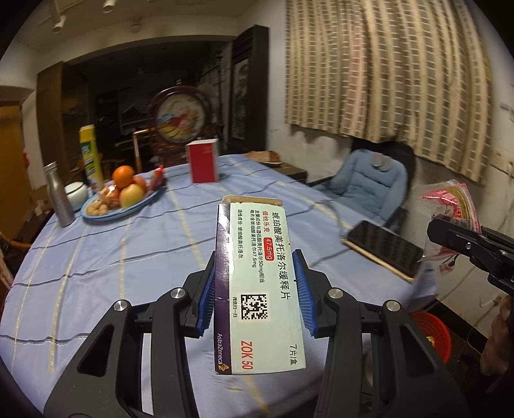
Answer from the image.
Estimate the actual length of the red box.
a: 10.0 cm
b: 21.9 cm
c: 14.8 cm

c

